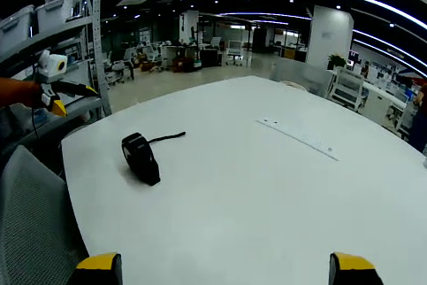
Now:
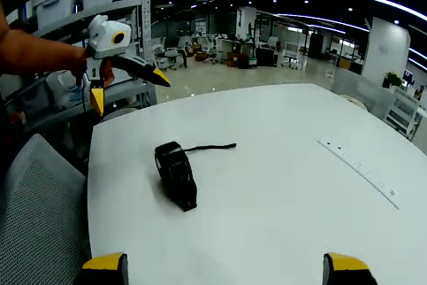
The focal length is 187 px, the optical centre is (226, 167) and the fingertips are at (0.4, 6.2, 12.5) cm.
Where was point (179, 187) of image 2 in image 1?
[144, 165]
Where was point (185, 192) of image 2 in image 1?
[149, 169]
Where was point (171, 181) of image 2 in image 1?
[138, 160]
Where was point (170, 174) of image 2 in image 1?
[135, 157]
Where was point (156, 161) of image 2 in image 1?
[124, 150]
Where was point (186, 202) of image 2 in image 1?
[151, 178]
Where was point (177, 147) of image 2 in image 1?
[139, 135]
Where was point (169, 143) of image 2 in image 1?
[133, 134]
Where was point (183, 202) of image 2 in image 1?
[148, 178]
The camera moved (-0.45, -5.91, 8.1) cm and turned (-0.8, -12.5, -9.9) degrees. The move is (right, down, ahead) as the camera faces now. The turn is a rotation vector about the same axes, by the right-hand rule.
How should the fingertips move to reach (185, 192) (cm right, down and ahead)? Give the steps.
Match in image 1: (149, 169)
Lens distortion: small
With the camera's turn undone = (149, 169) rotated by (0.8, 12.5, 9.9) degrees = (194, 157)
Shift in y = 157 - 192 = -35 px
Pixels from centre = 157 - 167 = -10 px
Depth = (focal length * move down - pixels from centre * move ahead) / shift = (187 * (-5.91) - (-10) * 8.1) / (-35) = (-1105.17 - (-81)) / (-35) = -1024.17 / (-35) = 29.3 cm
Right of the camera ~ -6.7 cm
Down from the camera ~ 4.0 cm
Offset = (right, down, depth) - fingertips = (-6.7, 4.0, 29.3) - (0.4, 6.2, 12.5) = (-7.1, -2.2, 16.8) cm
Is that point where the fingertips would close? no
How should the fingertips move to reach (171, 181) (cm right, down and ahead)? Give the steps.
Match in image 1: (138, 160)
Lens distortion: small
With the camera's turn undone = (138, 160) rotated by (0.8, 12.5, 9.9) degrees = (186, 147)
Shift in y = 147 - 181 = -34 px
Pixels from centre = 147 - 167 = -20 px
Depth = (focal length * move down - pixels from centre * move ahead) / shift = (187 * (-5.91) - (-20) * 8.1) / (-34) = (-1105.17 - (-162)) / (-34) = -943.17 / (-34) = 27.7 cm
Right of the camera ~ -8.3 cm
Down from the camera ~ 2.0 cm
Offset = (right, down, depth) - fingertips = (-8.3, 2.0, 27.7) - (0.4, 6.2, 12.5) = (-8.7, -4.2, 15.2) cm
Is that point where the fingertips would close? no
